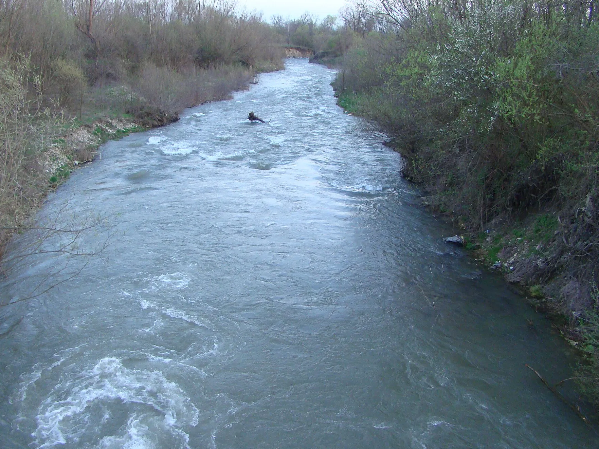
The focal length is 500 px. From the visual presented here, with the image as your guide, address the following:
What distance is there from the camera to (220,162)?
58.9ft

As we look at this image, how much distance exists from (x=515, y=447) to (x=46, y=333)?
22.7 ft

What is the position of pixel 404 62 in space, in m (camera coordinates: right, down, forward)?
(2.89, -4.44, 13.78)

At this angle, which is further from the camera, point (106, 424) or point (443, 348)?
point (443, 348)

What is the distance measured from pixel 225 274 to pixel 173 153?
10.4 metres

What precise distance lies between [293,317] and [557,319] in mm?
4568

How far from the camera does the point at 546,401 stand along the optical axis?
269 inches

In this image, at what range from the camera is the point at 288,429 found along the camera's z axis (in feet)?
20.4

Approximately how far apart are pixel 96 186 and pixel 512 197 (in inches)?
451

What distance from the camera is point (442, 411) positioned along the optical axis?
653 cm

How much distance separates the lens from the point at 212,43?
137 ft

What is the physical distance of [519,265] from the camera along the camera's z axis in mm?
10084

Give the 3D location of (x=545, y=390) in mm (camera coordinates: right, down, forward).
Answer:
(3445, 2326, 7038)

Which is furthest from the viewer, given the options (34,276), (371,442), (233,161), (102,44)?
(102,44)

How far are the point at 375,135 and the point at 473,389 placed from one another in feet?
35.7

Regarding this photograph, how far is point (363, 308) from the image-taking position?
353 inches

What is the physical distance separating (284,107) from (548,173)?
20.7 meters

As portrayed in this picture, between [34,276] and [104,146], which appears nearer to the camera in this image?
[34,276]

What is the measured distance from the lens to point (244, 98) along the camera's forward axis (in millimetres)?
33017

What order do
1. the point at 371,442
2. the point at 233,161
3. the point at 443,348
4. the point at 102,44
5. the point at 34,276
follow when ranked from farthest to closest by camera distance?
the point at 102,44
the point at 233,161
the point at 34,276
the point at 443,348
the point at 371,442

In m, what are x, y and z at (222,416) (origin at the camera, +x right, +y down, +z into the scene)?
(-0.99, 2.48, 6.36)

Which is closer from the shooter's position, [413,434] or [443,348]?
[413,434]

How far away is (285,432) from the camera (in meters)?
6.18
